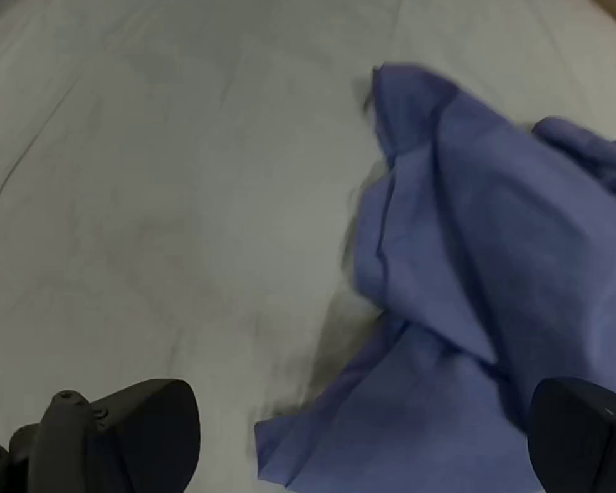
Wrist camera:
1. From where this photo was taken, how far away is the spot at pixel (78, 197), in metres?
0.196 m
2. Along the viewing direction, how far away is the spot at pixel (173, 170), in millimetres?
207 mm
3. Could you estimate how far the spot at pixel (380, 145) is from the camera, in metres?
0.221 m
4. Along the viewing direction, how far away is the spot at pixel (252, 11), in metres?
0.310 m
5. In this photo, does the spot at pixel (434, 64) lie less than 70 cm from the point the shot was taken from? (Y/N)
Y
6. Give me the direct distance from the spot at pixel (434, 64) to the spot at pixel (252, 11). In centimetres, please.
19.2 cm
